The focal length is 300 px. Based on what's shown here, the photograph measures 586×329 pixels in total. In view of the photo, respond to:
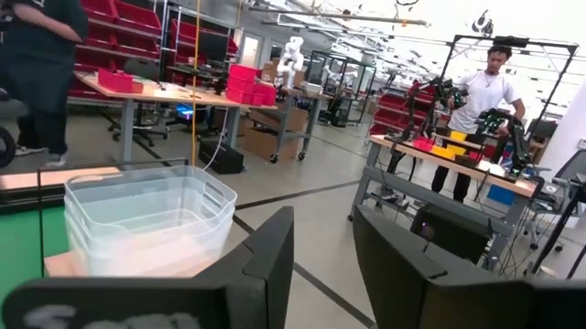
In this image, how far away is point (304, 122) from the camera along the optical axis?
3.78 m

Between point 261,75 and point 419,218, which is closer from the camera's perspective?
point 419,218

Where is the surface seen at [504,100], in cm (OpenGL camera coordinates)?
(186.7, 57.9, -260.6)

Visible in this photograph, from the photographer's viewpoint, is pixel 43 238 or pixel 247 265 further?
pixel 43 238

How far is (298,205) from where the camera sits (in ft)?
9.17

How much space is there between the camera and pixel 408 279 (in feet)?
0.21

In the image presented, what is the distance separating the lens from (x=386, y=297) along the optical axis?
0.252 feet

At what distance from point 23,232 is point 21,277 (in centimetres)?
11.4

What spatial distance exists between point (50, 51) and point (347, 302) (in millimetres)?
2393

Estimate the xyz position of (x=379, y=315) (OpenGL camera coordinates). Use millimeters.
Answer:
(24, -42, -82)

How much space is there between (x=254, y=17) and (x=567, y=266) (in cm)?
518.3

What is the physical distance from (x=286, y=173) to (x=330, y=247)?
1416 mm

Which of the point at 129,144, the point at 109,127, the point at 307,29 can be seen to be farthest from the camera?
the point at 307,29

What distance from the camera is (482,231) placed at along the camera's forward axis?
6.185ft

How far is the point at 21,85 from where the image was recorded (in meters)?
1.81

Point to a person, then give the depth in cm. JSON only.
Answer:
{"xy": [481, 96], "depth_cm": 260.2}

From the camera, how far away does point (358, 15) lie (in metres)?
4.98

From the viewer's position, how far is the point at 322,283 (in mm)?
1838
